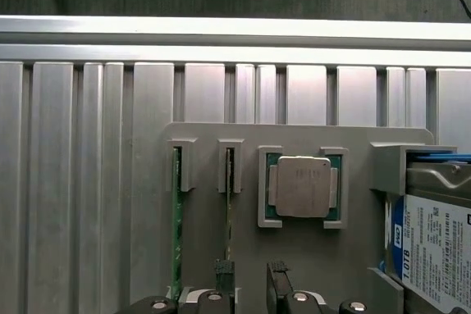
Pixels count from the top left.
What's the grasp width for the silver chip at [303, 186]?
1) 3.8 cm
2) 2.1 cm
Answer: 1
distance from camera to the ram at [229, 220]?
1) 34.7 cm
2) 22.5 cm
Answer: 2
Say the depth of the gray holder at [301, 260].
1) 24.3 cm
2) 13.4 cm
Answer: 1
